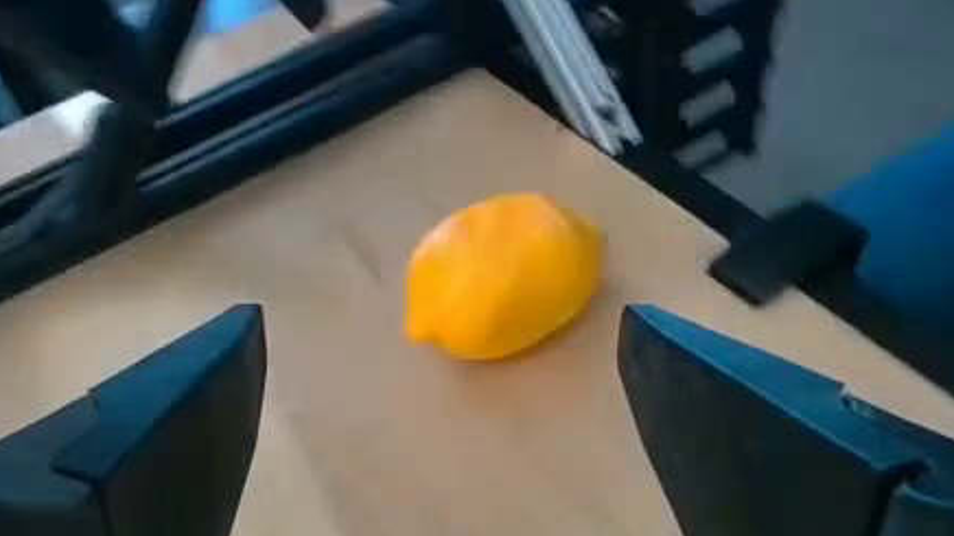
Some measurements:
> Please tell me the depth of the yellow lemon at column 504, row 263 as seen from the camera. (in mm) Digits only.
242
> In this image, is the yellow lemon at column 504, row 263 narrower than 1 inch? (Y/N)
N
